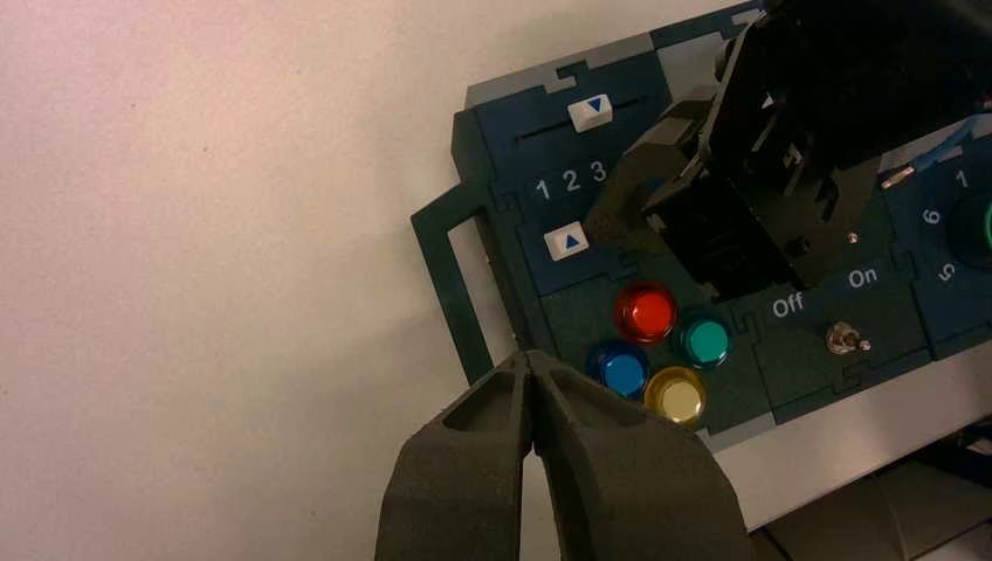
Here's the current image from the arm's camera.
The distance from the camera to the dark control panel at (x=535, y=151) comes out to 25.2 cm.
